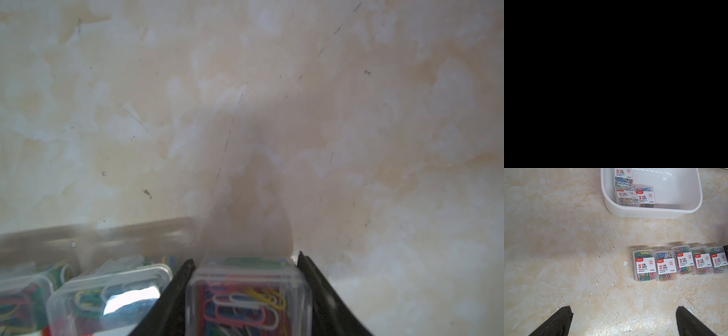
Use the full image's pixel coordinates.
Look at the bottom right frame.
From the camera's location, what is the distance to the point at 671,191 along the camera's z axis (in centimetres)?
32.2

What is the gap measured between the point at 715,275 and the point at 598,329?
33.2 centimetres

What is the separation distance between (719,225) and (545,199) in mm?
484

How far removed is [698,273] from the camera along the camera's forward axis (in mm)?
272

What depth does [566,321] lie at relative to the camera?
9.9 cm

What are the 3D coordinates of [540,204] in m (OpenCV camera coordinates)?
(-0.174, -0.103, 0.267)

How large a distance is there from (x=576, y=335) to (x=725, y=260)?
394mm

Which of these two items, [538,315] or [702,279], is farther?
[702,279]

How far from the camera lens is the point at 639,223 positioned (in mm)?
296

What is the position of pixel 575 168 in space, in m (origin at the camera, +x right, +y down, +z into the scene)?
(-0.103, -0.201, 0.293)

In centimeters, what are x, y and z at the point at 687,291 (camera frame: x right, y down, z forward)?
(18.6, 9.5, 28.6)

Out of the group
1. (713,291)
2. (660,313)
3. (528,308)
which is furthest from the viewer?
(713,291)

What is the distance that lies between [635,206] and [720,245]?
0.28m

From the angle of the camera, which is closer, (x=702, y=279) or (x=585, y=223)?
(x=585, y=223)

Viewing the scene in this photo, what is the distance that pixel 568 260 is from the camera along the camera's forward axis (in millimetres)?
258

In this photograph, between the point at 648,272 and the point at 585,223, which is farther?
the point at 585,223

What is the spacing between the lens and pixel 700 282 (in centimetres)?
29.4

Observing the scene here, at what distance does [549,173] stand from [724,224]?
50.7 centimetres

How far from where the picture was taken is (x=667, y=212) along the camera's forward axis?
24.7cm

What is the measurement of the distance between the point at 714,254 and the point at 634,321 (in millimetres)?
257

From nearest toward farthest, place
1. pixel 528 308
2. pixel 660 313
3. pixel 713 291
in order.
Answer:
pixel 528 308, pixel 660 313, pixel 713 291

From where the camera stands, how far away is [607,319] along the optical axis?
0.25 meters

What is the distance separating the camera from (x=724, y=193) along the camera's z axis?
1.148 feet
